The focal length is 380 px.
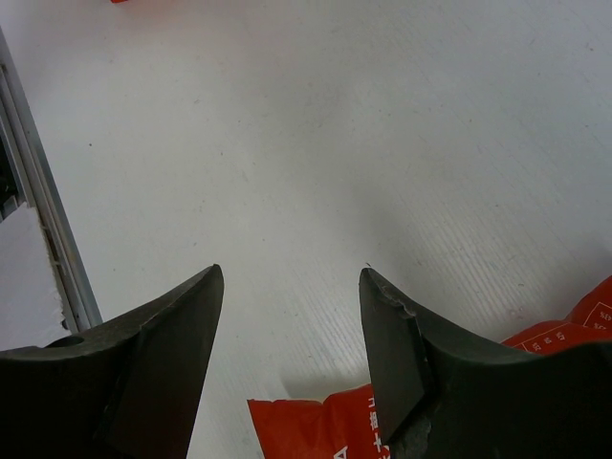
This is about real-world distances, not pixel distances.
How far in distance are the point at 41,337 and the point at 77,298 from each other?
0.059 meters

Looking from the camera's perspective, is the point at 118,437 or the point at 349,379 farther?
the point at 349,379

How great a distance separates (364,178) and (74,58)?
0.402m

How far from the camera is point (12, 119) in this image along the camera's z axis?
490 millimetres

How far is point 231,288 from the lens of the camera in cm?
33.5

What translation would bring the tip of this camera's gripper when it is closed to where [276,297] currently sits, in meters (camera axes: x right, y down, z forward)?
(-0.019, 0.037, 0.169)

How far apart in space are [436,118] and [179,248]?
25.7cm

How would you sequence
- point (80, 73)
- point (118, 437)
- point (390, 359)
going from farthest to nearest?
point (80, 73), point (390, 359), point (118, 437)

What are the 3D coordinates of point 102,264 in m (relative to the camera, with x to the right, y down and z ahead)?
(-0.215, 0.031, 0.393)

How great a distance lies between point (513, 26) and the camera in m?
0.279

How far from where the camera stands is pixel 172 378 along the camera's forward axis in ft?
0.313

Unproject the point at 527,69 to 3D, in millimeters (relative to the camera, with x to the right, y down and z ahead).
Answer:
(162, -122, 271)

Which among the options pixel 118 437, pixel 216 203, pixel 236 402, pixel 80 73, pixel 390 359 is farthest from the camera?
pixel 80 73

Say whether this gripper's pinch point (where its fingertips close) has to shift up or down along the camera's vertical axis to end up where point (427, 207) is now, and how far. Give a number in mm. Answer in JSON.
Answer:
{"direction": "up", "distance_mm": 37}

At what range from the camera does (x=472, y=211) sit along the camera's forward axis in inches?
10.73

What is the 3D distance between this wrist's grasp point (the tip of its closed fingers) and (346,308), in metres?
0.157

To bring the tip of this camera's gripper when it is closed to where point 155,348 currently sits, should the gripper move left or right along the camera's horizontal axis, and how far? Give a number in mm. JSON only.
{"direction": "left", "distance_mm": 28}

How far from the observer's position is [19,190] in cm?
45.8

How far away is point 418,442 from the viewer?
0.256 feet

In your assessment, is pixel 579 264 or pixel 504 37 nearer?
pixel 579 264

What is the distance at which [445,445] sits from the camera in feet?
0.222

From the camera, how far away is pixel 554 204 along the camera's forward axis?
25.5 cm

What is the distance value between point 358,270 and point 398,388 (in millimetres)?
208

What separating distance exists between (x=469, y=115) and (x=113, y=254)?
0.360 metres

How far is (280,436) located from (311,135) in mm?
235

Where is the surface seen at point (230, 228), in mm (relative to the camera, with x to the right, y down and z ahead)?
(-69, -7, 344)
